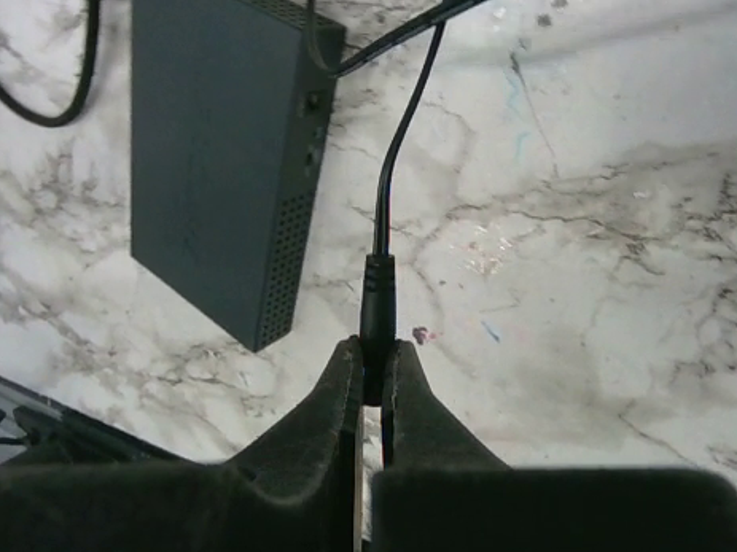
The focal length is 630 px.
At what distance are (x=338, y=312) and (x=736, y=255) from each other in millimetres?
176

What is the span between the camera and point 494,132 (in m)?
0.217

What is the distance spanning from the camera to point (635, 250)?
200 millimetres

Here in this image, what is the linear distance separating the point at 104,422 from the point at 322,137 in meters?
0.380

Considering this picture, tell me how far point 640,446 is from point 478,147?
12.5 centimetres

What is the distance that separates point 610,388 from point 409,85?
0.135 meters

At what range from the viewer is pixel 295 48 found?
0.744ft

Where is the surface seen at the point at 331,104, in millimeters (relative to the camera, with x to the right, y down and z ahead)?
(-15, -70, 256)

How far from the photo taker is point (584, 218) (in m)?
0.207

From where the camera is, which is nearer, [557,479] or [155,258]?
[557,479]

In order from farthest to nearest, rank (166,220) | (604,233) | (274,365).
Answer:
1. (274,365)
2. (166,220)
3. (604,233)

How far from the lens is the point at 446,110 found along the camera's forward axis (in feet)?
0.741

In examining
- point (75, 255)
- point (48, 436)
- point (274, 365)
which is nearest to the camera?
point (274, 365)

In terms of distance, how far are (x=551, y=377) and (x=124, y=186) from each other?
274 mm

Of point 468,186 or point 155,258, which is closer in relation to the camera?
point 468,186

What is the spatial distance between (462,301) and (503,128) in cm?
7.3

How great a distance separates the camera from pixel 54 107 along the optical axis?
397 mm

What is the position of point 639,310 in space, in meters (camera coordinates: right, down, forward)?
(0.092, 0.012, 0.207)

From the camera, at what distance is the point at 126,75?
33.9 cm

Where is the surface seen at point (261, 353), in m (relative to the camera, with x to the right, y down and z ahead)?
(-0.059, 0.044, 0.354)

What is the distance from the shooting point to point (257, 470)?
0.243 ft

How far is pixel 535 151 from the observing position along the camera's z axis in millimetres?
210

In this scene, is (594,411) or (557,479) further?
(594,411)
